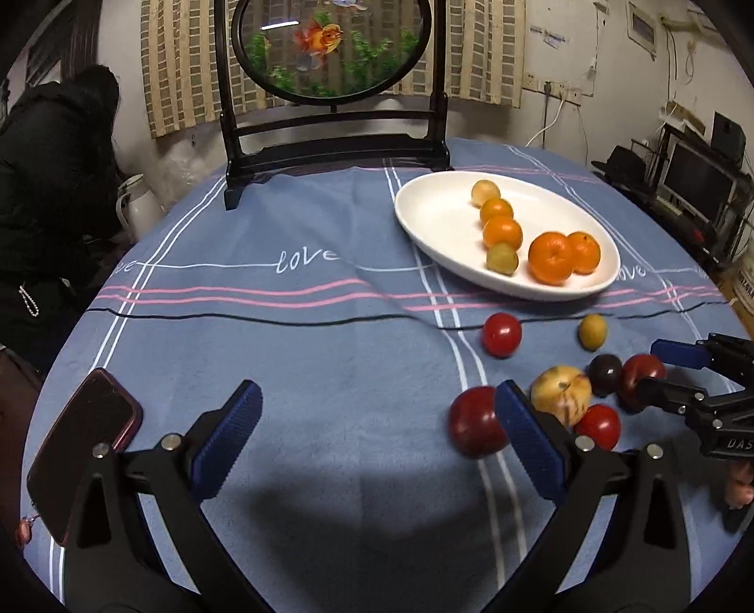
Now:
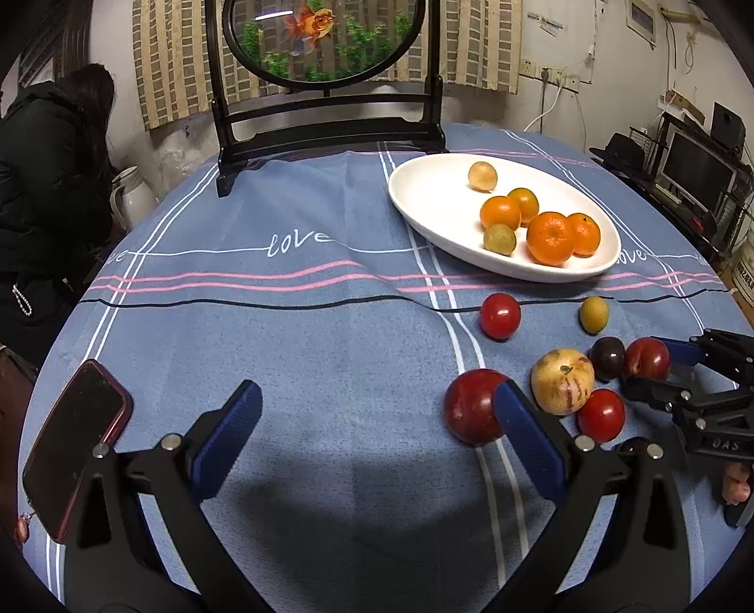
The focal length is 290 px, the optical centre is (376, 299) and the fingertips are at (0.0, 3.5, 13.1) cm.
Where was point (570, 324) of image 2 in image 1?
[569, 341]
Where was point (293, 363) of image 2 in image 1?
[301, 379]
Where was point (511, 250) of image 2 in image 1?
[513, 269]
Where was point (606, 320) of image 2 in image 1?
[604, 337]
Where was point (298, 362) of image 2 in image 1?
[306, 378]
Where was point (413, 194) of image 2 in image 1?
[418, 213]
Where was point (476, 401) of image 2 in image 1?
[479, 416]
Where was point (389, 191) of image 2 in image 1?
[395, 209]
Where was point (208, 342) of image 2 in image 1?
[216, 355]
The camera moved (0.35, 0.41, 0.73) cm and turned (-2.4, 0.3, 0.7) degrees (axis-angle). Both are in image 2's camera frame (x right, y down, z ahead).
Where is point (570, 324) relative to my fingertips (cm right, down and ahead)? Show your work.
Match in image 1: (569, 341)
Lens distortion: too large to triangulate
Depth ≈ 18.5 cm
Right of the camera ≈ 14.8 cm
Down from the camera ≈ 1.9 cm
Offset = (right, down, depth) − fingertips = (14.8, 1.9, 18.5) − (0.0, 3.5, 13.1) = (14.8, -1.6, 5.4) cm
Is that point where the fingertips would close? no
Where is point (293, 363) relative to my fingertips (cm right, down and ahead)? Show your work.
Match in image 1: (301, 379)
Lens distortion: small
With the camera's turn undone = (301, 379) rotated by (2.4, -0.3, -0.7) degrees = (301, 367)
Parallax in x = 301 − 293 = 8 px, too small to triangulate
Depth ≈ 16.8 cm
Right of the camera ≈ -5.0 cm
Down from the camera ≈ 3.9 cm
Offset = (right, down, depth) − fingertips = (-5.0, 3.9, 16.8) − (0.0, 3.5, 13.1) = (-5.0, 0.4, 3.7) cm
Is that point where the fingertips would close? no
